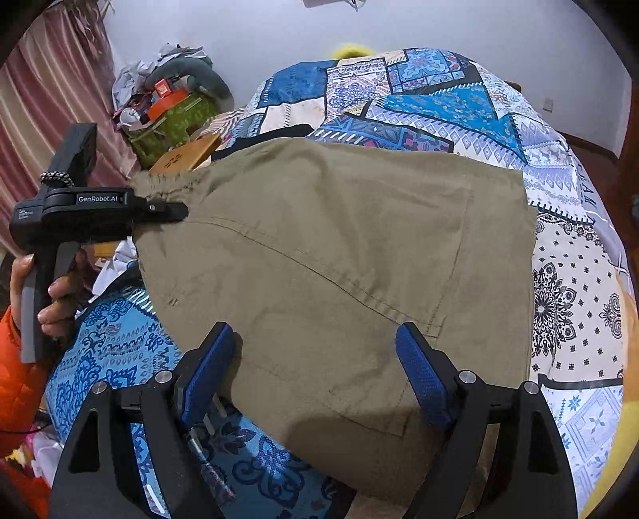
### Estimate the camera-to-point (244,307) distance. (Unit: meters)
Its depth is about 0.131 m.

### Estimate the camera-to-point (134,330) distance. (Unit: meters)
Its depth is about 0.132 m.

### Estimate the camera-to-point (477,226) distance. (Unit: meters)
Its depth is about 0.157 m.

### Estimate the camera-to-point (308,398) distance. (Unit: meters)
Its depth is about 0.097 m.

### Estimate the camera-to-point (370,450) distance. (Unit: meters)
Its depth is about 0.077 m.

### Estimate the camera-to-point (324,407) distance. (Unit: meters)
Its depth is about 0.093 m.

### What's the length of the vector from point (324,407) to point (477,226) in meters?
approx 0.164 m

